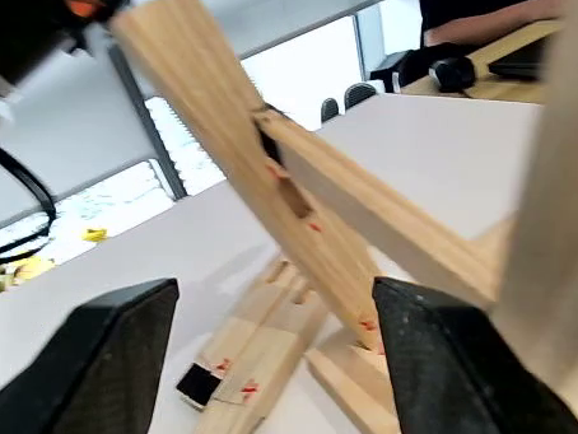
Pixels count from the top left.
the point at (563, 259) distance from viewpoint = 66 millimeters.
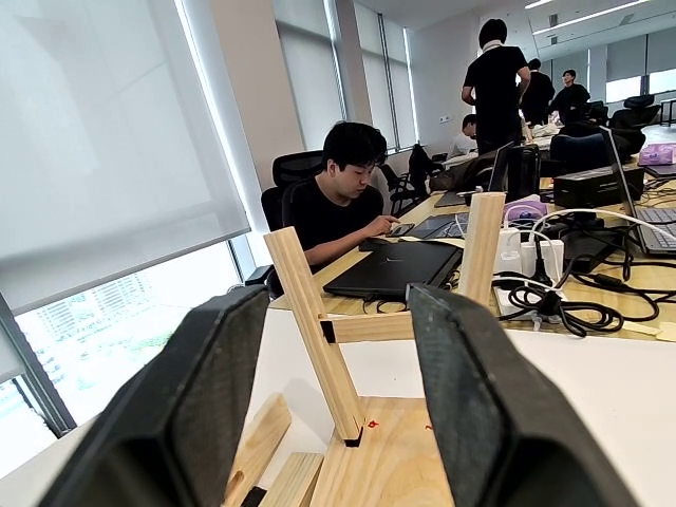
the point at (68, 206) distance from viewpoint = 1243 millimeters.
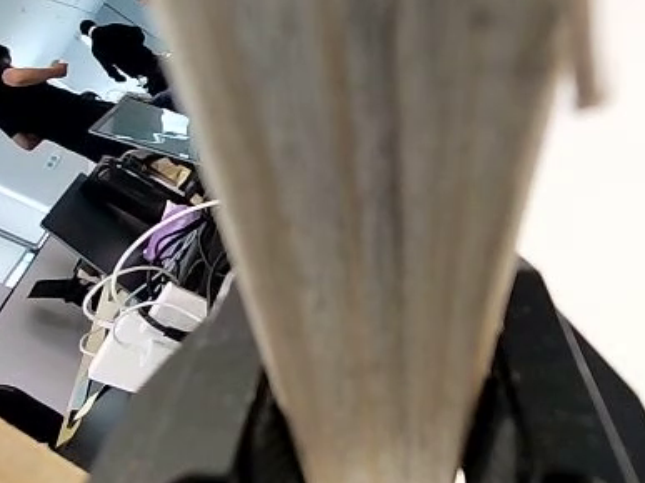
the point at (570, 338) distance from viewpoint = 61 millimeters.
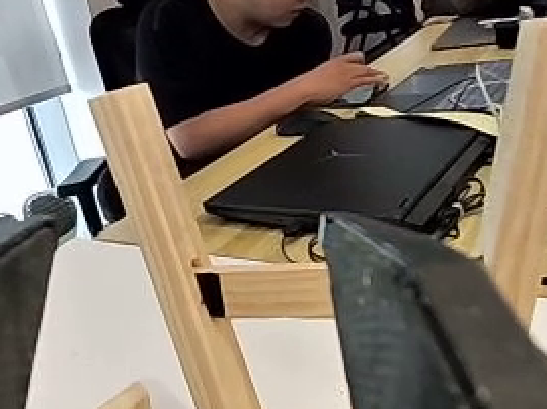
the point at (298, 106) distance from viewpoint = 1049 millimeters.
